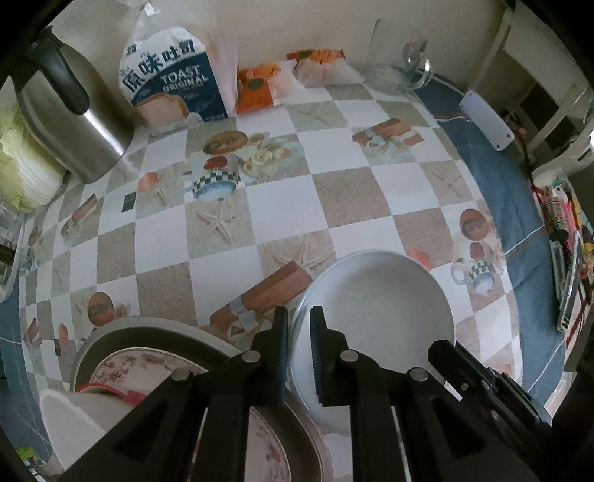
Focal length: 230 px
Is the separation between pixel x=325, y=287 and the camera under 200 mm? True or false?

true

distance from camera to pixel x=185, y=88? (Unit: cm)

18.0 cm

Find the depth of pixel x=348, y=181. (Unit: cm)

22.1 cm

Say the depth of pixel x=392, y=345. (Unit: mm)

145 mm

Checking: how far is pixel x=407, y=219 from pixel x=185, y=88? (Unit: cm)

28.1 cm

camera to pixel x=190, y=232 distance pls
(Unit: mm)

205 mm

